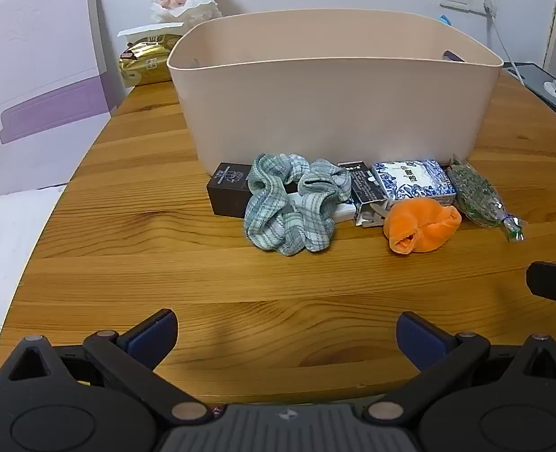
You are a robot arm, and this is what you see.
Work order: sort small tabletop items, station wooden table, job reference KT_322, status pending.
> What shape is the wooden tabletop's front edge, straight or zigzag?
Straight
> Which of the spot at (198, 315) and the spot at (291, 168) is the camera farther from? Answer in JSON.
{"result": "spot at (291, 168)"}
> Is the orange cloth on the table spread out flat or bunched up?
Bunched up
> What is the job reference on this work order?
KT_322
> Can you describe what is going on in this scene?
A large beige bin sits on a wooden table, with a row of small items in front of it, including a plaid fabric piece, an orange cloth, some small boxes and a clear packet of something green. Dark gripper fingers with blue pads reach in from the bottom of the view. The gripper is not holding anything.
